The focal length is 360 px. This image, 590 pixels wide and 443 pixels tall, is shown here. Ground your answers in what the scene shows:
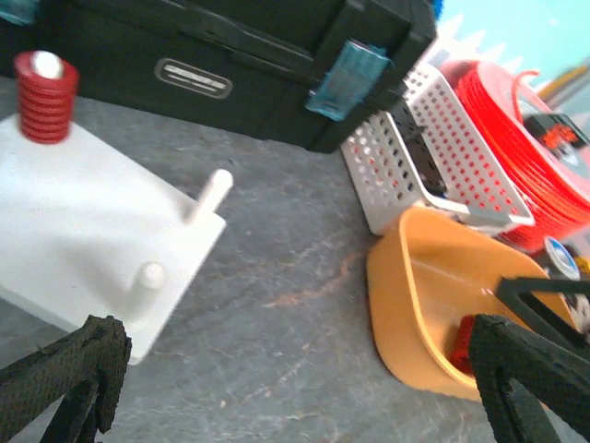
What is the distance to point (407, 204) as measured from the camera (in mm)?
352

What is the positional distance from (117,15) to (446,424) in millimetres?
410

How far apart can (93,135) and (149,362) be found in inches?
6.72

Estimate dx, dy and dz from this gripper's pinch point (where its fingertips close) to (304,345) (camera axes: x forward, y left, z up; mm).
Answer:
(184, -2, -60)

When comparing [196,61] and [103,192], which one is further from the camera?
[196,61]

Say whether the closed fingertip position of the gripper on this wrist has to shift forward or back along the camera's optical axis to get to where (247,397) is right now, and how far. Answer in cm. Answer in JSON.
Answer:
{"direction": "forward", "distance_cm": 14.0}

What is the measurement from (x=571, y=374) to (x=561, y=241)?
786mm

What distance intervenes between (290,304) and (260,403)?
0.080m

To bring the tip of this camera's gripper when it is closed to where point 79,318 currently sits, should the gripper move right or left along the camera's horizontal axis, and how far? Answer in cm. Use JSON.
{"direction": "left", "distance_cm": 12.5}

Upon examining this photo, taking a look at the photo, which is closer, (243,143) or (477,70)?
(243,143)

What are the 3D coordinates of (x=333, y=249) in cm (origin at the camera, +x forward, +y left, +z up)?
(35.5, -3.2, -2.4)

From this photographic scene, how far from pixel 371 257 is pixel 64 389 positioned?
0.305 meters

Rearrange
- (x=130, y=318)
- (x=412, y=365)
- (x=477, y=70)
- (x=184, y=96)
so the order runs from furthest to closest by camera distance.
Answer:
(x=477, y=70), (x=184, y=96), (x=412, y=365), (x=130, y=318)

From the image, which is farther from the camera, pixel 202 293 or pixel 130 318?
pixel 202 293

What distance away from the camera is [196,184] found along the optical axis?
1.023 ft

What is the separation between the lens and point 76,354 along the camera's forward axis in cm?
7.6

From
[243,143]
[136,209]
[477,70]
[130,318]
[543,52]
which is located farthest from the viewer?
[543,52]

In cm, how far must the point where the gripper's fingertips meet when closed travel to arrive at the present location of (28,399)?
5.9

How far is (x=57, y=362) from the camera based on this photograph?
7.1 cm

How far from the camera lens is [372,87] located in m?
0.336

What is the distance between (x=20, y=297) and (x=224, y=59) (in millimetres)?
221

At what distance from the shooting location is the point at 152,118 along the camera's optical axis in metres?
0.328

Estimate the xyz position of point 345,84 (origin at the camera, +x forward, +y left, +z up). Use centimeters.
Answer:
(32.7, -4.1, 12.9)

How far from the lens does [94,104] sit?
0.992 ft

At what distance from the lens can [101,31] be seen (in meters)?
0.255

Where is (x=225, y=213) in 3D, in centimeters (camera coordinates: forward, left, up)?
(31.0, 6.5, 1.0)

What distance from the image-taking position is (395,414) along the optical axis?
0.288 metres
